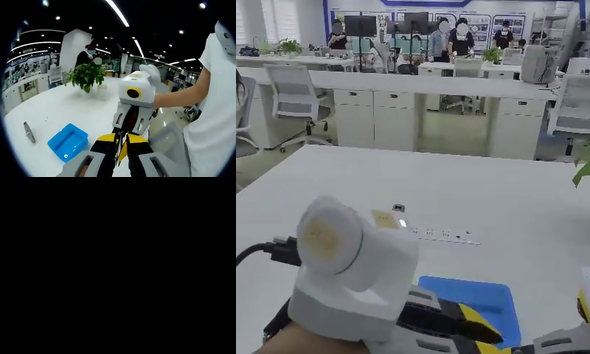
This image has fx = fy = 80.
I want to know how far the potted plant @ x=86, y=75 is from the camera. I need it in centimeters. 53.8
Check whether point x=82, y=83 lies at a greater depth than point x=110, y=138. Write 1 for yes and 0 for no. 1
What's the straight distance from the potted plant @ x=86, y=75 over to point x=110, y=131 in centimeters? 43.3
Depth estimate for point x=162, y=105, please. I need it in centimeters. 22.7
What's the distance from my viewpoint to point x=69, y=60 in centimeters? 229.0
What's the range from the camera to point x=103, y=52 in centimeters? 458.7
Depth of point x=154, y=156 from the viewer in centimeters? 4.8
